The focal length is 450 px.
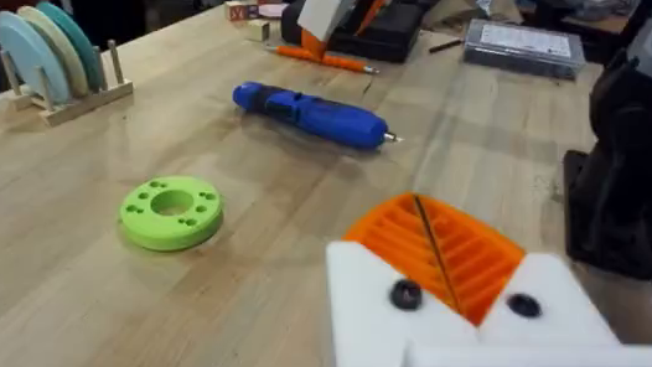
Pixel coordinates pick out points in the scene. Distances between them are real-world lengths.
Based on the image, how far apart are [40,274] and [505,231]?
16.30 inches

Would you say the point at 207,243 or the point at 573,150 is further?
the point at 573,150

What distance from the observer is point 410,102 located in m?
0.667

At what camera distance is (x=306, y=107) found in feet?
1.777

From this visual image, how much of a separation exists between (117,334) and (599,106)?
1.389 ft

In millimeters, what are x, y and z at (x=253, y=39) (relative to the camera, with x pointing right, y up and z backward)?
(-134, 266, -826)

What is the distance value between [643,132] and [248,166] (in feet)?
1.195

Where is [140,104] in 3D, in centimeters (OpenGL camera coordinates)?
(-24.6, 10.5, -59.1)

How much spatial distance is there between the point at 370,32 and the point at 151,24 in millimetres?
1734

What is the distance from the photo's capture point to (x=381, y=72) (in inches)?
29.49

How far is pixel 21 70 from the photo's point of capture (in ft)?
1.775

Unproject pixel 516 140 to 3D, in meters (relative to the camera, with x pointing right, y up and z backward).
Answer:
(0.247, 0.056, -0.599)

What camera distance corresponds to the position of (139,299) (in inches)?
13.41

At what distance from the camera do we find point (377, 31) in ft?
2.503

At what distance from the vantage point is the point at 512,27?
912 millimetres

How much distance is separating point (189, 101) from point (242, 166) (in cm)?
17.7

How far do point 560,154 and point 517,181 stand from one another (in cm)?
10.7

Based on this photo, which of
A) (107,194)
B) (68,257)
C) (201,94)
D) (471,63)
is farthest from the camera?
(471,63)

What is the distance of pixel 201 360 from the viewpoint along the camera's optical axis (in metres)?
0.305

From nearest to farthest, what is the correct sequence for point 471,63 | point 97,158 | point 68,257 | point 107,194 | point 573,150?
1. point 68,257
2. point 107,194
3. point 97,158
4. point 573,150
5. point 471,63

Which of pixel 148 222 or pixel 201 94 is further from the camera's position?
pixel 201 94

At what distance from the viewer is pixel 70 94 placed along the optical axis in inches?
21.14

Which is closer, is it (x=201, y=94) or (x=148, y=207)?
(x=148, y=207)
